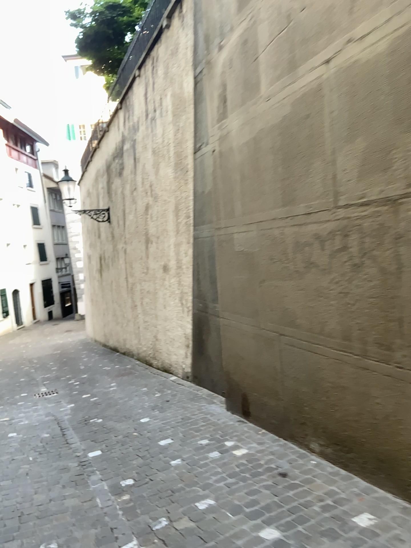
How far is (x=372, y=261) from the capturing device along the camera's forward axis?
2578 millimetres

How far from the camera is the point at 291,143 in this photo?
3203 millimetres

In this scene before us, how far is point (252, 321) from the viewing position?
13.2ft

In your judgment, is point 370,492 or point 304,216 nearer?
point 370,492

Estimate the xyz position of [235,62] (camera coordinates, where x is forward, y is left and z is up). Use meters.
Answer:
(3.91, -0.26, 1.75)

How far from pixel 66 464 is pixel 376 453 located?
2407 mm

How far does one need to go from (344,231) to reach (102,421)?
10.8ft

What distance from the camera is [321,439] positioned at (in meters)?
3.18

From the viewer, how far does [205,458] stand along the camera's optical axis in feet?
11.2

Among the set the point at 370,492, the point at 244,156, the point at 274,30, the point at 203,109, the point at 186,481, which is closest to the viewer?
the point at 370,492

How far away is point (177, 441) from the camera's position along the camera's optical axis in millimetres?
3887

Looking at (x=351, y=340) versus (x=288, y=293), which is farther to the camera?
(x=288, y=293)

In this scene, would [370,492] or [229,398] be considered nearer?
[370,492]

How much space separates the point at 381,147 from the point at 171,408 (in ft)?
11.6

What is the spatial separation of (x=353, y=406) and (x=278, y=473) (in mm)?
660

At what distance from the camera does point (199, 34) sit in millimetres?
4707

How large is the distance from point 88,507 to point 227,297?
2254mm

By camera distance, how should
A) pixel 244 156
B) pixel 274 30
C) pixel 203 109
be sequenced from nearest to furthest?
pixel 274 30
pixel 244 156
pixel 203 109

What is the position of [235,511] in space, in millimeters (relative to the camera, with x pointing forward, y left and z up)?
(2613, -176, -1388)

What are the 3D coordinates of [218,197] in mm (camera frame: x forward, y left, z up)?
(4535, -136, 702)

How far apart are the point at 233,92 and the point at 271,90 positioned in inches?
27.3

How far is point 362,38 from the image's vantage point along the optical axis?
2510mm

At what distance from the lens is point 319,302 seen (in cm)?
309
